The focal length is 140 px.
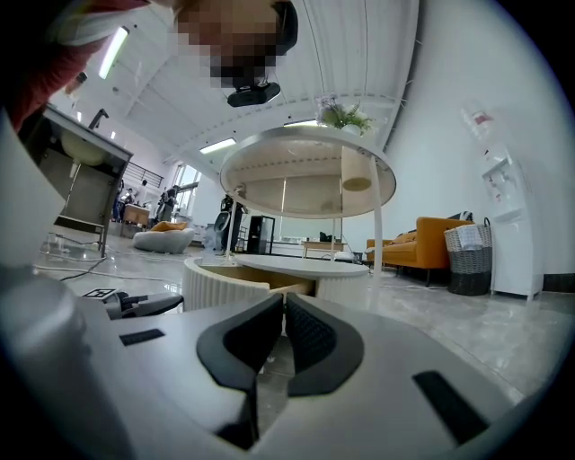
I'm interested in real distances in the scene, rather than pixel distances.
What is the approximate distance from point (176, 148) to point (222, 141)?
1.808m

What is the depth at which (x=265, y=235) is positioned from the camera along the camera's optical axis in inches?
134.89

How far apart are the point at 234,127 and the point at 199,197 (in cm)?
346.7

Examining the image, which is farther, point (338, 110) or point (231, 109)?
point (231, 109)

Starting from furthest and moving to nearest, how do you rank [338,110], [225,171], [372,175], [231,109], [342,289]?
[231,109]
[338,110]
[225,171]
[342,289]
[372,175]

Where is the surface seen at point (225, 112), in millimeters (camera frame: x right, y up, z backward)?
(-1279, 2377, -2119)

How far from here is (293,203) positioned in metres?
0.583

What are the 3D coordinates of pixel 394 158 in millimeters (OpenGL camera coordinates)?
(2189, 1443, -2165)

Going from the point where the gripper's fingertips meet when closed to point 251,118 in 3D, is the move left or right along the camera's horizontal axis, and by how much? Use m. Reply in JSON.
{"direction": "left", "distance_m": 0.732}

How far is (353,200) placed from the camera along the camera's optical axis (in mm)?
496

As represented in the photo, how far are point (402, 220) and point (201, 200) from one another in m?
6.160

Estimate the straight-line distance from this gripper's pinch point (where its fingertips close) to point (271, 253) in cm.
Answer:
358.1

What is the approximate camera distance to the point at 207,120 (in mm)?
2264

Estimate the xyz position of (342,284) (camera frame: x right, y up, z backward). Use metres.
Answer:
(0.117, -0.117, -0.265)

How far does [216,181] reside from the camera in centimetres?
467.3

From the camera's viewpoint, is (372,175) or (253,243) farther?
(253,243)

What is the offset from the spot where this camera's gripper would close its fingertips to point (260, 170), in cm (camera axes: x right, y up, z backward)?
(-6.8, 21.2, -23.8)

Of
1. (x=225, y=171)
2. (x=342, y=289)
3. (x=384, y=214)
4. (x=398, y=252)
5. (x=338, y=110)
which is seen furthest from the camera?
(x=384, y=214)

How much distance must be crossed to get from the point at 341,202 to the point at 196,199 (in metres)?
5.970

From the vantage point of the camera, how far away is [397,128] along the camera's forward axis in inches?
72.07

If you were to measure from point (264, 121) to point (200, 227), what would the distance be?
3.587 metres

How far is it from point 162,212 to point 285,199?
4740 millimetres

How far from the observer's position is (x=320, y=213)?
637mm

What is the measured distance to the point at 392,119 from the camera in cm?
173.1

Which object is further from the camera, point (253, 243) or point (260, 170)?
point (253, 243)

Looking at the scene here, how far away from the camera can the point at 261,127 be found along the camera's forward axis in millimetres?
2508

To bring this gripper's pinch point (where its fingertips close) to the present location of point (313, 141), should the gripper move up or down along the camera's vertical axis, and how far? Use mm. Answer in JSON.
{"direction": "up", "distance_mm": 216}
